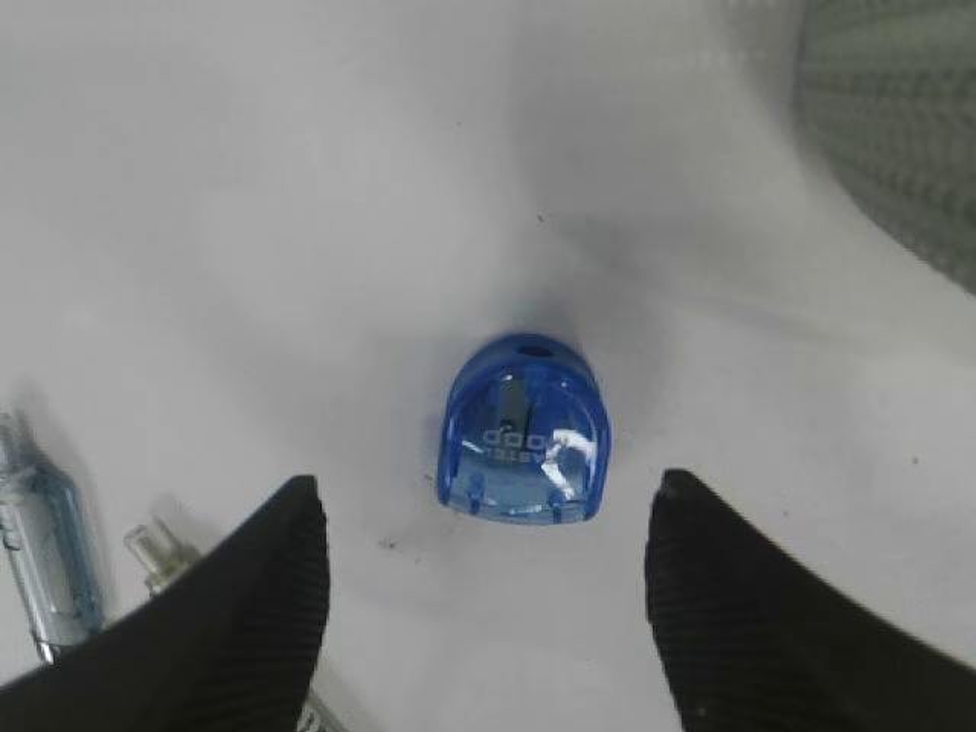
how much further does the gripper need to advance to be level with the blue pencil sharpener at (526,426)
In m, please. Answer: Roughly 0.035 metres.
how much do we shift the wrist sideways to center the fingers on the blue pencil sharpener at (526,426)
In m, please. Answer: 0.010 metres right.
